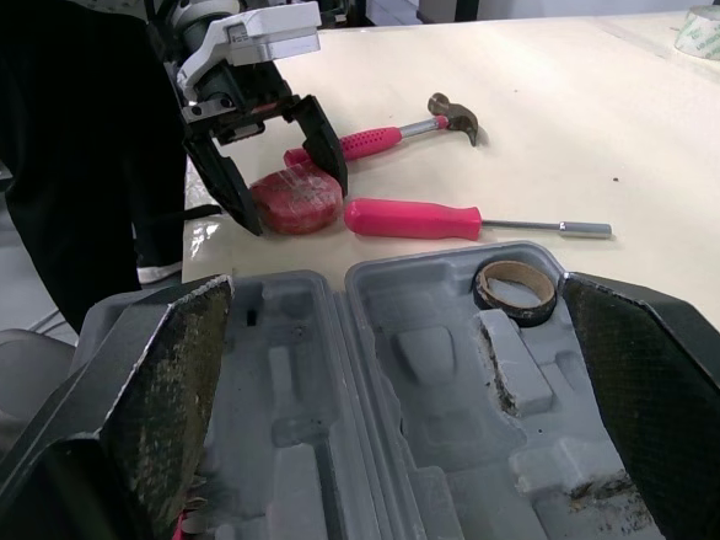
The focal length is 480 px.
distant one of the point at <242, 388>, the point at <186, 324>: The point at <242, 388>
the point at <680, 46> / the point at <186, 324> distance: 71.7 centimetres
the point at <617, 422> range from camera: 8.1 centimetres
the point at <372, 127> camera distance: 41.4 centimetres
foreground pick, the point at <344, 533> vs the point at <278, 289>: The point at <344, 533>
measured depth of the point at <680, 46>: 58.3 centimetres
